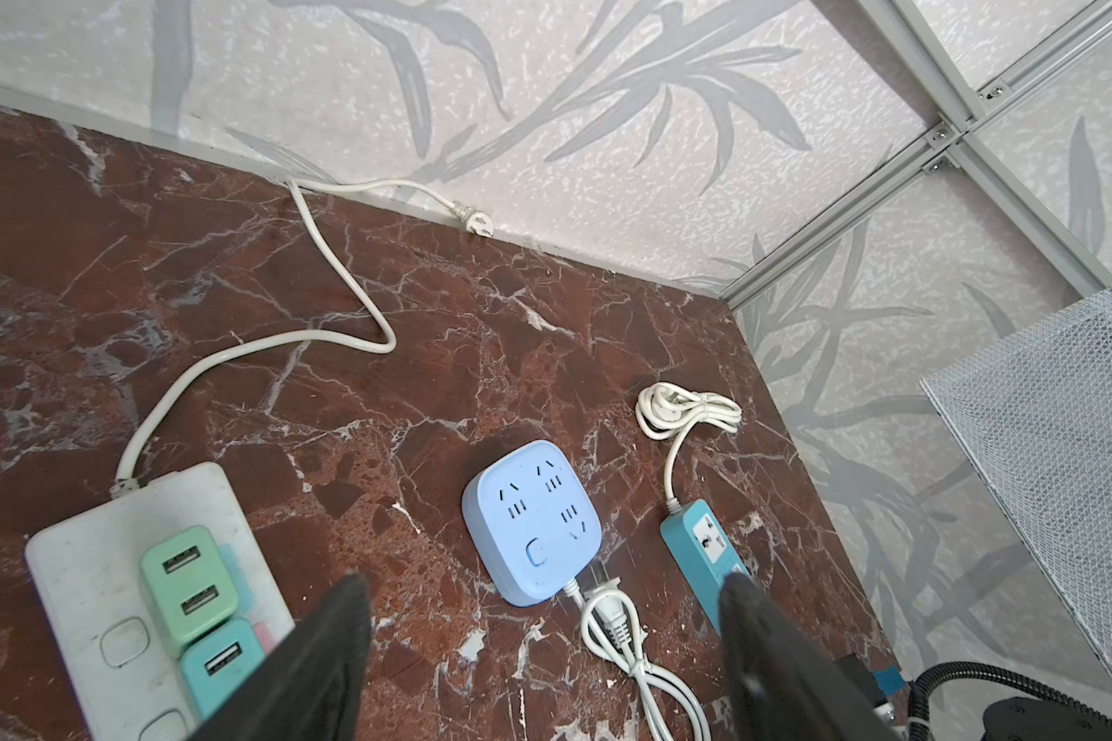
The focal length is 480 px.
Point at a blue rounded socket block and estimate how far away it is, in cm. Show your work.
Location: (526, 503)
Endpoints: (478, 552), (586, 495)
Apparent span = sqrt((586 - 478)^2 + (552 - 495)^2) = 122 px
Real span: about 10.1 cm
Distance from the camera = focal length * real span / apparent span = 480 * 10.1 / 122 = 39.7 cm
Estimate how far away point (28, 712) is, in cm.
21.1
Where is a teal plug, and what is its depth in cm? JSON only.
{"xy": [226, 656], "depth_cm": 20.0}
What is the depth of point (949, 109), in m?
0.582
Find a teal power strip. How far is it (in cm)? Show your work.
Location: (698, 542)
Endpoints: (685, 577), (733, 549)
Apparent span = sqrt((733 - 685)^2 + (577 - 549)^2) = 56 px
Real span: about 5.5 cm
Distance from the camera = focal length * real span / apparent span = 480 * 5.5 / 56 = 47.1 cm
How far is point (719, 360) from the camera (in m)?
0.714
